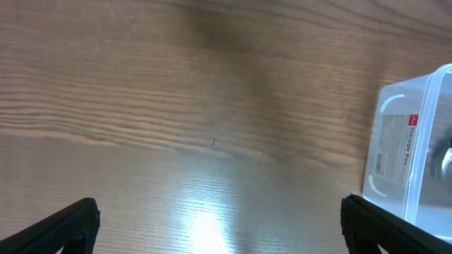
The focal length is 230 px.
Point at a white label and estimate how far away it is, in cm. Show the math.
Pixel: (396, 144)
Endpoints: (390, 179), (401, 115)
Apparent size = √((401 − 390)² + (179 − 115)²) = 65 px
True size ≈ 7.4 cm
Depth = focal length × true size ÷ apparent size = 230 × 7.4 ÷ 65 = 26.2 cm
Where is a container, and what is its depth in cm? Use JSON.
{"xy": [404, 188], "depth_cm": 23.2}
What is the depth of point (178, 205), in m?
0.323
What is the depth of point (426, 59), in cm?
31.8
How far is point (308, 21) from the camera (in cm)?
31.1
